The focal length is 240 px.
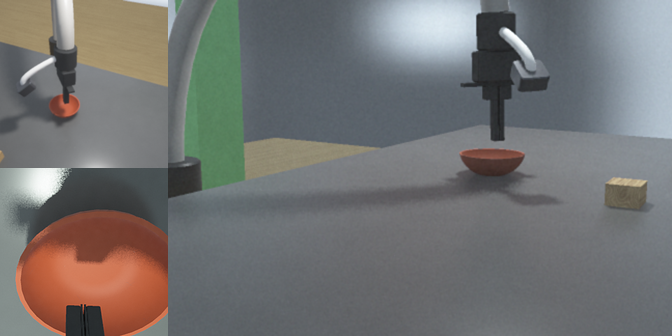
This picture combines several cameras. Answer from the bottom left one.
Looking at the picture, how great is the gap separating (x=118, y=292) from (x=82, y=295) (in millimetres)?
26

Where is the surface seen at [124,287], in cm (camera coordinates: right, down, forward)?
(2.9, 2.6, 17.4)

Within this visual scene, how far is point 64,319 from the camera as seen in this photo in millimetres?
169

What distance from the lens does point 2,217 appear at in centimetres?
14.9

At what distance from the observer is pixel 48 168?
134mm

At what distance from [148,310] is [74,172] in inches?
3.97

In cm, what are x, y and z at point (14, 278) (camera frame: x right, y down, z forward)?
(-5.2, 2.0, 17.6)

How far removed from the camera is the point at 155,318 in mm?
157

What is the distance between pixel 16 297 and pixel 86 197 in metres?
0.10

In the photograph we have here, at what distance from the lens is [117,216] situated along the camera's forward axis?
4.63 inches

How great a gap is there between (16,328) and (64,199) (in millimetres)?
127

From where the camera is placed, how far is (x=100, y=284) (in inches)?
6.89

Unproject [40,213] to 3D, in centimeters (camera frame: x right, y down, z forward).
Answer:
(-2.8, -2.4, 14.8)

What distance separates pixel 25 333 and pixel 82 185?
0.14m

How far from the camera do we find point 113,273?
17.0 centimetres

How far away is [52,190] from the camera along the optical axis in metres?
0.14

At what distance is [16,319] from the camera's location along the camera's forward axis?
7.87 inches

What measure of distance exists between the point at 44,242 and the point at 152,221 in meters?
0.07
